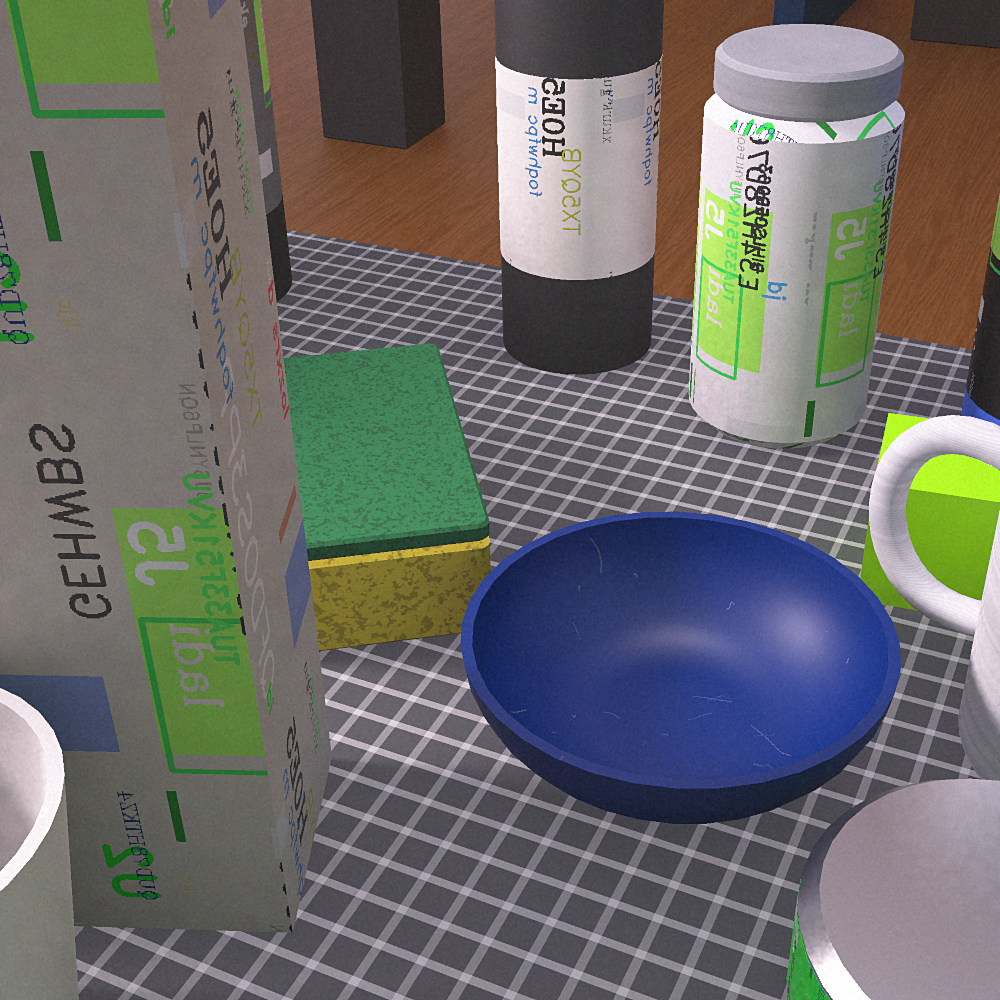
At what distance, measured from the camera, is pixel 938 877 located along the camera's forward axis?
0.30 metres

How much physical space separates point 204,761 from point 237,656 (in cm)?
3.1

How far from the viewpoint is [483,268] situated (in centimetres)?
63.9

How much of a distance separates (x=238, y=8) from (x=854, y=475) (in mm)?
290

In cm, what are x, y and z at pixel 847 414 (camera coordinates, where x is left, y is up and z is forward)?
(-12.1, 3.0, 49.9)

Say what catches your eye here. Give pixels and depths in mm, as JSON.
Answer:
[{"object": "jar", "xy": [793, 230], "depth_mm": 454}]

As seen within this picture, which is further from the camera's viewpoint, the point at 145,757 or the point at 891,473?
the point at 891,473

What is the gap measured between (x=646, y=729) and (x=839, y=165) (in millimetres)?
188

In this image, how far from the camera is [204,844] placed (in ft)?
1.04

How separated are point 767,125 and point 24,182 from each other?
10.72 inches

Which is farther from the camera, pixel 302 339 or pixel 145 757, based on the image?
pixel 302 339

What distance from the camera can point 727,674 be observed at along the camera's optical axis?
39.8cm

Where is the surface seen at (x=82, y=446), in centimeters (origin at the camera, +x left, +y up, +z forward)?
(7.6, 1.0, 26.0)

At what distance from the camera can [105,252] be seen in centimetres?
23.8

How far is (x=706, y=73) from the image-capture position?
314.4 cm

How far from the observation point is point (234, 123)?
0.27 m

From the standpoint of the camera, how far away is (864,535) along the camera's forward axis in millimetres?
459

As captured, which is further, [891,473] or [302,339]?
[302,339]
